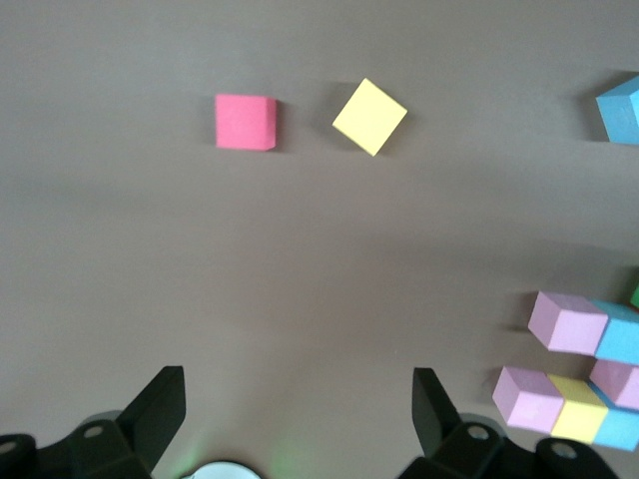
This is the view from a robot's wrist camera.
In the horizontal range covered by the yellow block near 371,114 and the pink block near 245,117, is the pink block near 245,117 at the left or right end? Left.
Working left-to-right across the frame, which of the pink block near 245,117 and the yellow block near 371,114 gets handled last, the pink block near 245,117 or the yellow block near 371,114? The yellow block.
